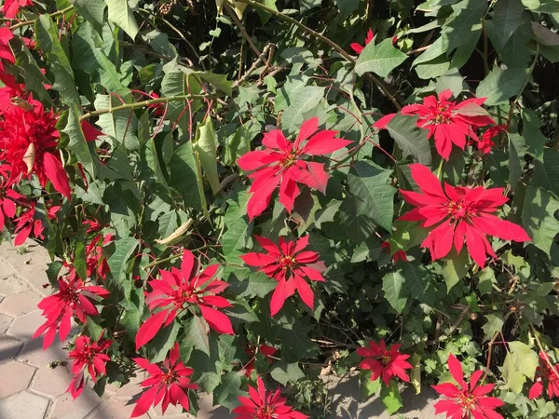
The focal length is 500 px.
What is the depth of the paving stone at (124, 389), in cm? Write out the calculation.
Edge pixels: (105, 394), (145, 375)
True size ≈ 17.0 cm
Size in pixels = √((145 - 105)² + (394 - 375)²) = 44 px
Depth = focal length × true size / size in pixels = 500 × 17.0 / 44 = 193.2 cm
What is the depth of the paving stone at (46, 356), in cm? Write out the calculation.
Edge pixels: (18, 352), (67, 361)
True size ≈ 21.6 cm
Size in pixels = √((67 - 18)² + (361 - 352)²) = 50 px
Depth = focal length × true size / size in pixels = 500 × 21.6 / 50 = 216.0 cm
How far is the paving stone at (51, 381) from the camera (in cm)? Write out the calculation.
Edge pixels: (33, 380), (70, 380)
True size ≈ 14.9 cm
Size in pixels = 70 - 33 = 37 px
Depth = focal length × true size / size in pixels = 500 × 14.9 / 37 = 201.4 cm
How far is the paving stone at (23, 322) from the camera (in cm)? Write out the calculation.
Edge pixels: (37, 310), (15, 337)
True size ≈ 16.7 cm
Size in pixels = √((37 - 15)² + (337 - 310)²) = 35 px
Depth = focal length × true size / size in pixels = 500 × 16.7 / 35 = 238.6 cm
